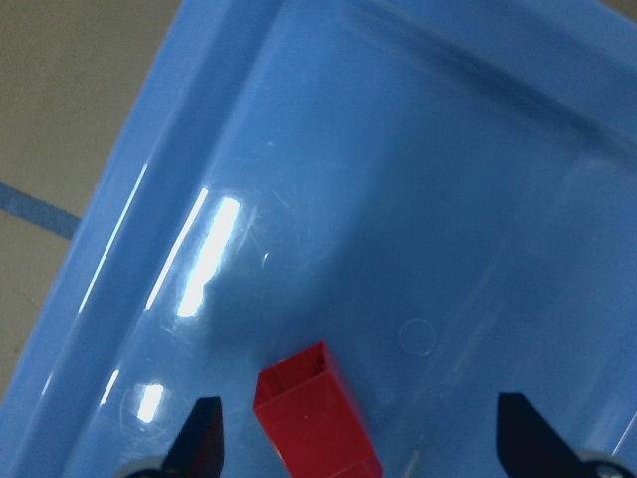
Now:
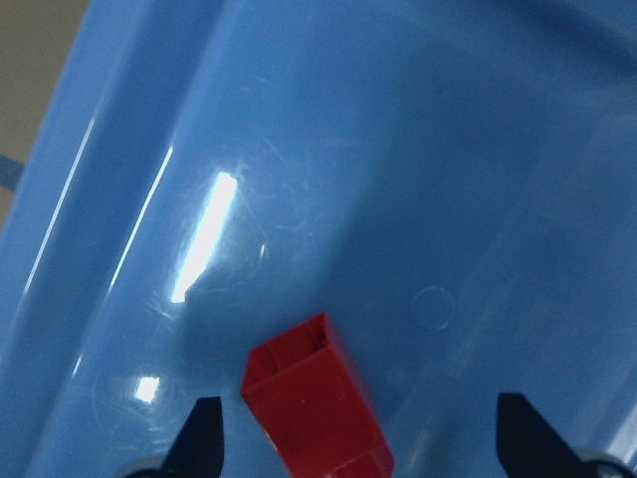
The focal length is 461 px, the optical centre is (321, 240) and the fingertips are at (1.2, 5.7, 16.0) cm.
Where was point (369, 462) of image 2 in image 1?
[361, 471]
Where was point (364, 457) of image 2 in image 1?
[357, 467]
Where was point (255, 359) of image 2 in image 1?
[263, 381]
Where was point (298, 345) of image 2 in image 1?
[300, 368]
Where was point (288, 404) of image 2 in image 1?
[293, 420]
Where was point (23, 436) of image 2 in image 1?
[57, 449]
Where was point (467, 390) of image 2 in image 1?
[450, 410]
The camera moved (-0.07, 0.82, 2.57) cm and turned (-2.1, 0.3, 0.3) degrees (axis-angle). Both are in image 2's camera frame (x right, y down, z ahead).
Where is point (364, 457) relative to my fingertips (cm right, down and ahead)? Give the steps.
In image 1: (357, 467)
Lens distortion: small
With the camera's turn undone = (357, 467) rotated by (2.1, -0.3, -0.3) degrees = (355, 446)
Shift in y = 446 - 457 = -11 px
Pixels from centre = 446 - 240 = 206 px
Depth = (focal length * move down - pixels from centre * move ahead) / shift = (461 * 0.82 - 206 * 2.57) / (-11) = (378.02 - 529.42) / (-11) = -151.4 / (-11) = 13.8 cm
Right of the camera = (x - centre x) * depth / focal length = (364 - 321) * 13.8 / 461 = 1.3 cm
Down from the camera = (y - centre y) * depth / focal length = (457 - 240) * 13.8 / 461 = 6.5 cm
From the fingertips = (right, down, depth) - fingertips = (1.3, 6.5, 13.8) - (1.2, 5.7, 16.0) = (0.1, 0.8, -2.2) cm
Between the fingers? yes
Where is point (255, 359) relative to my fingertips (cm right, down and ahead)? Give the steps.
In image 1: (263, 381)
Lens distortion: small
With the camera's turn undone = (263, 381) rotated by (2.1, -0.3, -0.3) degrees = (262, 363)
Shift in x = 262 - 255 = 7 px, too small to triangulate
Depth by eye ≈ 15.4 cm
Right of the camera = (x - centre x) * depth / focal length = (255 - 321) * 15.4 / 461 = -2.2 cm
Down from the camera = (y - centre y) * depth / focal length = (359 - 240) * 15.4 / 461 = 4.0 cm
From the fingertips = (right, down, depth) - fingertips = (-2.2, 4.0, 15.4) - (1.2, 5.7, 16.0) = (-3.4, -1.7, -0.6) cm
Between the fingers? no
